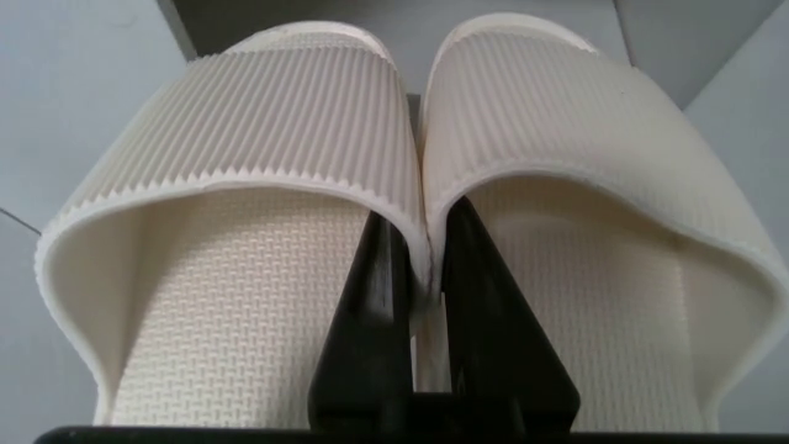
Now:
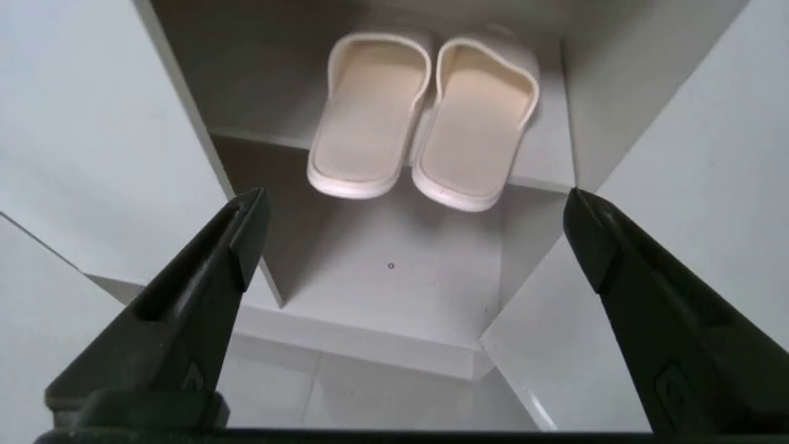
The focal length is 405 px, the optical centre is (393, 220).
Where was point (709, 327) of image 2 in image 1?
on the gripper
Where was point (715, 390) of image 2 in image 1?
on the gripper
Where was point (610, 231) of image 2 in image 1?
on the gripper
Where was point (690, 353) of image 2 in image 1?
on the gripper
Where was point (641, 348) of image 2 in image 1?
on the gripper
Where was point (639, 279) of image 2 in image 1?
on the gripper
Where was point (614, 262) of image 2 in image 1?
on the gripper
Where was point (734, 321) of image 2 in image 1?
on the gripper
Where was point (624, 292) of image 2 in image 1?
on the gripper
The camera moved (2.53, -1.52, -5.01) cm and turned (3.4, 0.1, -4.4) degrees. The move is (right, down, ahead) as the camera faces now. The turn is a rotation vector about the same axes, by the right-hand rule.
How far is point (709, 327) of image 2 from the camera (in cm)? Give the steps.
In image 1: it moves with the camera, so can't triangulate
Depth by eye: about 7.6 cm
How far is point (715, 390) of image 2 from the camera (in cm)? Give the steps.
In image 1: it moves with the camera, so can't triangulate
Depth by eye: about 6.8 cm
